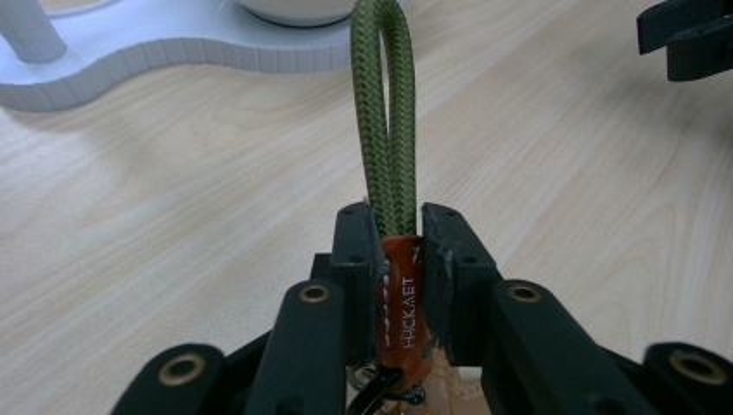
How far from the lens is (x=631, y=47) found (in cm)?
29.8

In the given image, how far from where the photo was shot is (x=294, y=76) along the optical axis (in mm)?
216

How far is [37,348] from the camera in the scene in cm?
12.0

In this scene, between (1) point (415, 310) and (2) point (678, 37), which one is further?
(2) point (678, 37)

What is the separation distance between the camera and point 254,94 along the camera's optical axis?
0.667ft

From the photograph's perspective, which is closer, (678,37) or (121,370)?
(121,370)

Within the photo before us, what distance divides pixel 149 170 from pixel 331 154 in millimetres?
82

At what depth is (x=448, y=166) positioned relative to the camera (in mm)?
192

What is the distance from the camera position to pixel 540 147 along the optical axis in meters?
0.211

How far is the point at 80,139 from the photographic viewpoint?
0.170m

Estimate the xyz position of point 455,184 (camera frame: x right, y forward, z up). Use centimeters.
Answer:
(4.4, 18.6, 1.2)

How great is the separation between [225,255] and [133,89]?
0.113 metres

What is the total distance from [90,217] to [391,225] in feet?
0.425

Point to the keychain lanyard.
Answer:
(391,111)

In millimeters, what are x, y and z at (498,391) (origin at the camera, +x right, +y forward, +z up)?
(24, 67, -33)

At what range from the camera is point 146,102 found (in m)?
0.189

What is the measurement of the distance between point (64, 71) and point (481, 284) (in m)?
0.207

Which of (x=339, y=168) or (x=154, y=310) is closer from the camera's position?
(x=154, y=310)
